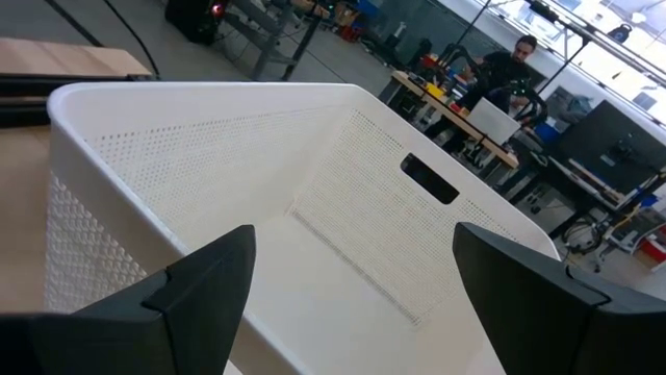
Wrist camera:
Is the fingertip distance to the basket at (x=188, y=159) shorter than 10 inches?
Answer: Yes
